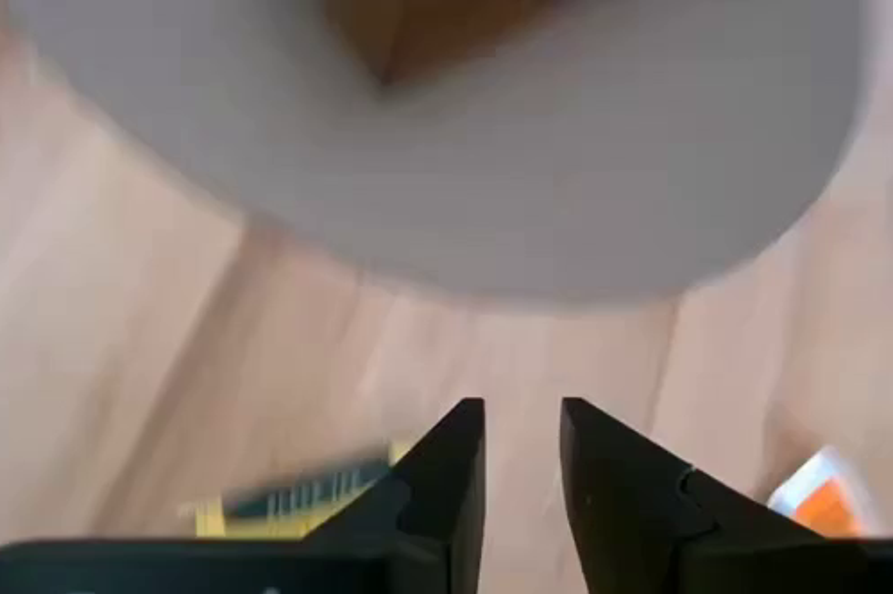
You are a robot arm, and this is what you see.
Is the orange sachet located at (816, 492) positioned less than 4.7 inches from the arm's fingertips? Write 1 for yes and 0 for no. 0
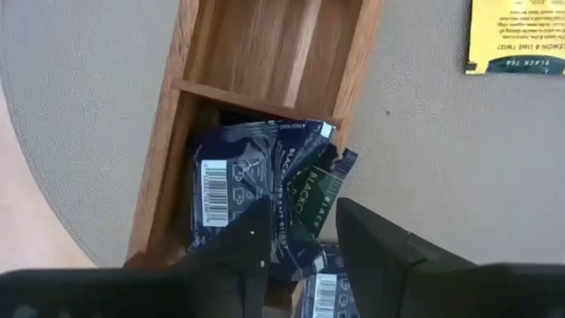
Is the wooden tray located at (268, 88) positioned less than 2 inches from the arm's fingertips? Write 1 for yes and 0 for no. 0
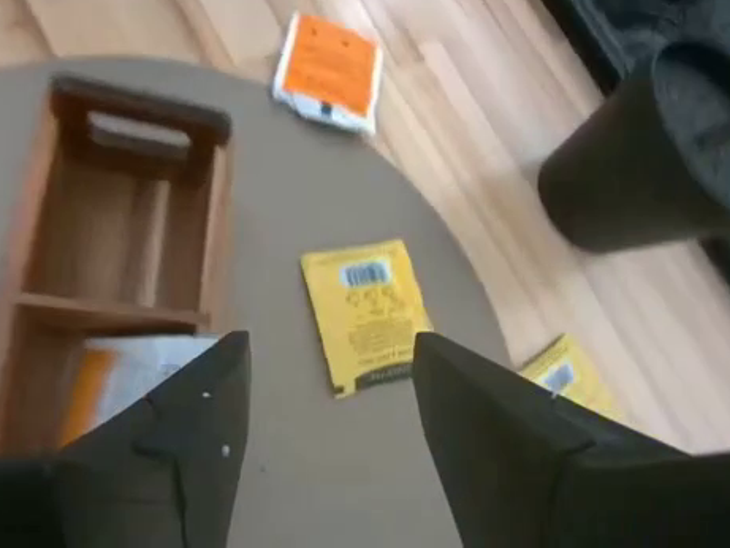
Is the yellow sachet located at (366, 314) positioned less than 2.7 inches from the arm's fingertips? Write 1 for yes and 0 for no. 0
